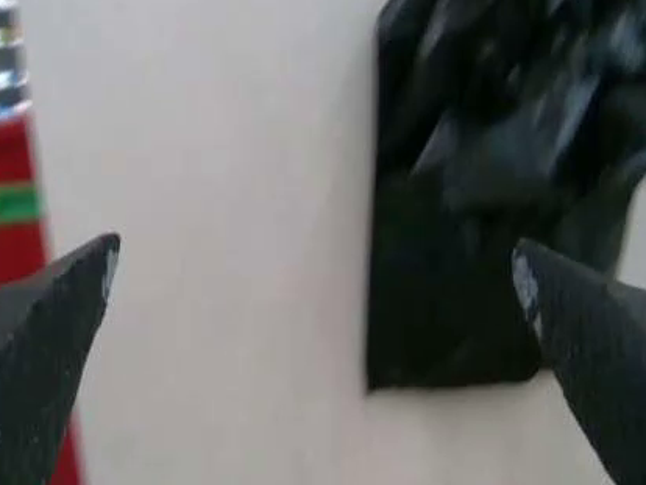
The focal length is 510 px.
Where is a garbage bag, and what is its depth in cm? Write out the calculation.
Position in the image: (545, 63)
Edge pixels: (378, 36), (614, 266)
Apparent size = √((614 - 378)² + (266 - 36)²) = 330 px
Physical size ≈ 35.3 cm
Distance = focal length · physical size / apparent size = 510 · 35.3 / 330 = 54.6 cm
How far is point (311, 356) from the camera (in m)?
0.651
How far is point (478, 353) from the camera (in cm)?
59.8
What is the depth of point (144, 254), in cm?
60.8
